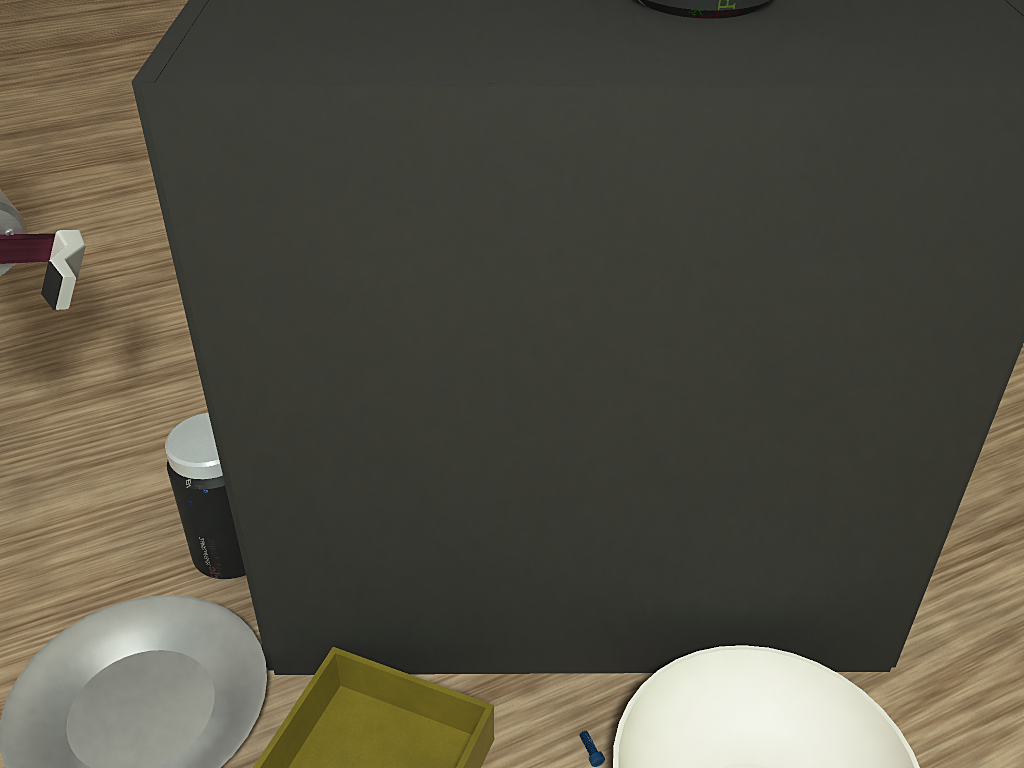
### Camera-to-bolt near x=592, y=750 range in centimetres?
Approximately 63.7 cm.

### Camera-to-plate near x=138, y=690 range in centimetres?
Approximately 67.2 cm.

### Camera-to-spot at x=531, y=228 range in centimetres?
Approximately 47.6 cm.

